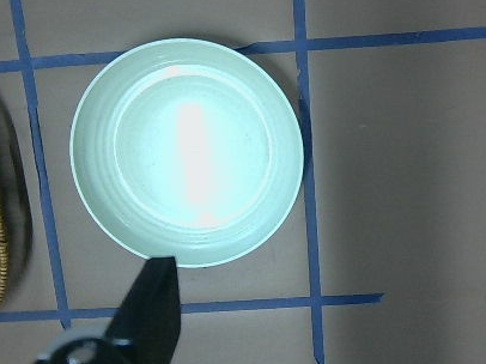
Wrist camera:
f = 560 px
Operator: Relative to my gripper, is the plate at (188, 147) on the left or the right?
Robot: Left.
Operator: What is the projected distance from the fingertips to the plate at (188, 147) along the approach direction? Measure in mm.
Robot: 326 mm.
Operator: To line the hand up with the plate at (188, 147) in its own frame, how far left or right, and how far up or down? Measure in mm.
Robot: 121 mm left, 42 mm down.
